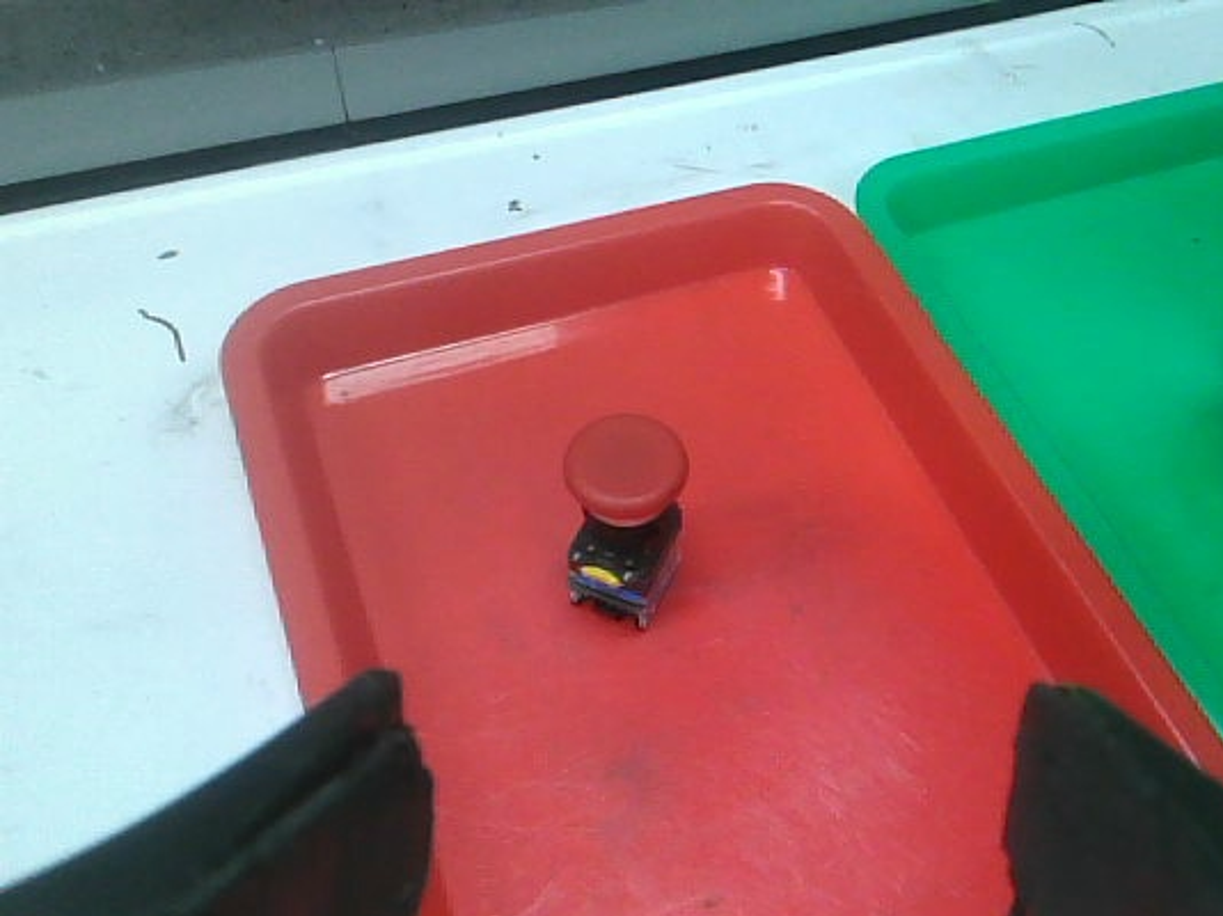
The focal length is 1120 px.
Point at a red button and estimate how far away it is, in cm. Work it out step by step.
Pixel: (624, 459)
Edge pixels: (584, 508), (667, 426)
Size in pixels = sqrt((667 - 584)^2 + (508 - 426)^2) = 117 px
Real size: about 3.7 cm
Depth = focal length * real size / size in pixels = 1120 * 3.7 / 117 = 35.4 cm
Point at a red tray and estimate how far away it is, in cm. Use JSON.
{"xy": [720, 871], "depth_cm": 34.6}
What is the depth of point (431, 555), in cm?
40.2
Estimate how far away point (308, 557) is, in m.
0.367
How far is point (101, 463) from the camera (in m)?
0.416
